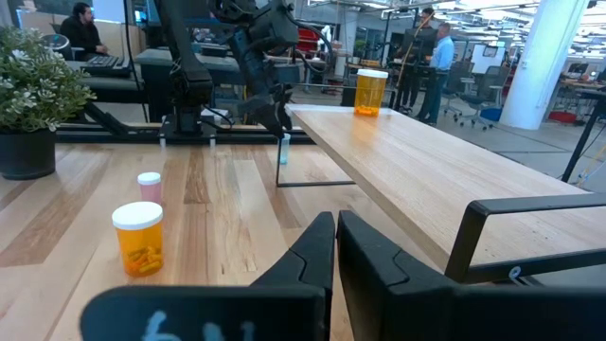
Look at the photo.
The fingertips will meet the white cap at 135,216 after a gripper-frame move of 177 mm left, 89 mm down and 169 mm forward.
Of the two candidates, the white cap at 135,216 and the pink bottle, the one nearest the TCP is the white cap.
